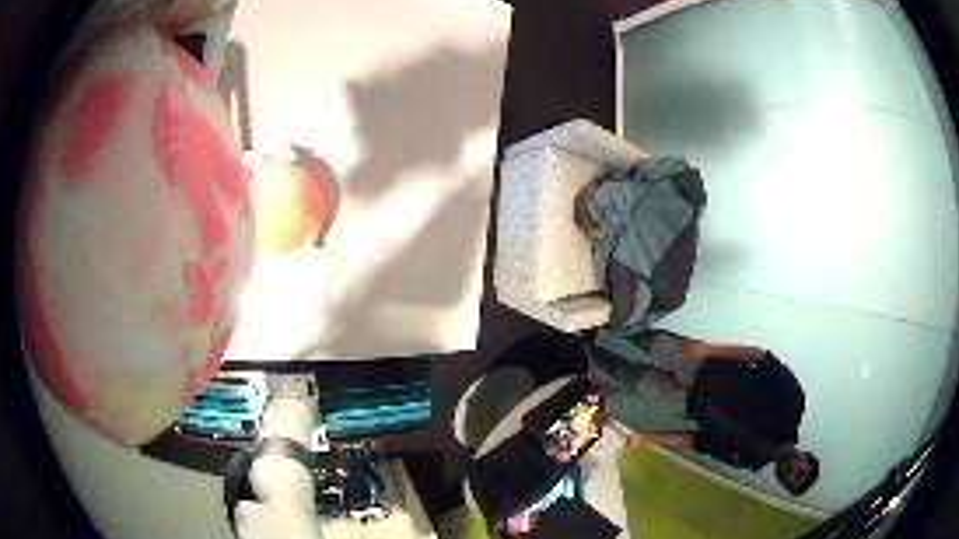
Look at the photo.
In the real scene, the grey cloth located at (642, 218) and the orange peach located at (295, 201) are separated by 129.3 cm, point to point.
